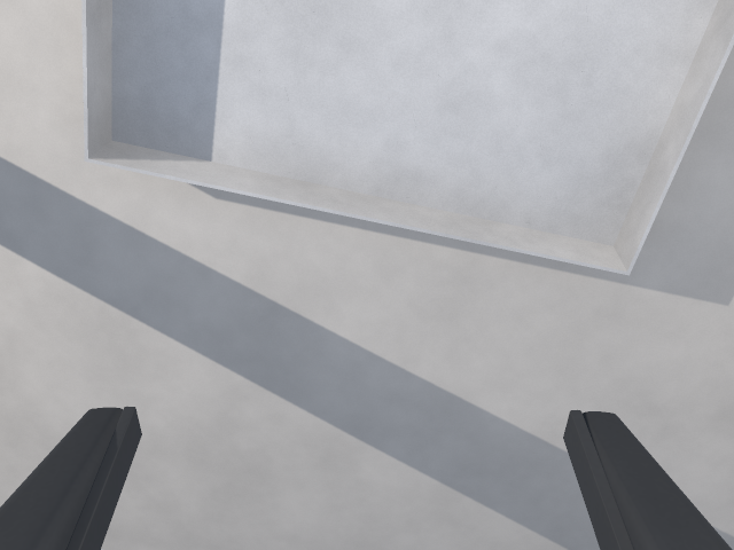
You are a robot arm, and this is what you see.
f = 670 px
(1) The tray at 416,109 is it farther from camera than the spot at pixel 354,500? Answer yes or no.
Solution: no
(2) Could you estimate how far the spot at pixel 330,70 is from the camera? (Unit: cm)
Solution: 35.2 centimetres from the camera.
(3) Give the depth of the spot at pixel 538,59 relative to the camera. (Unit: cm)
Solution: Maybe 34.1 centimetres.
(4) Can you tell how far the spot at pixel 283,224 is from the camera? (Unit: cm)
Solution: Around 40.1 centimetres.
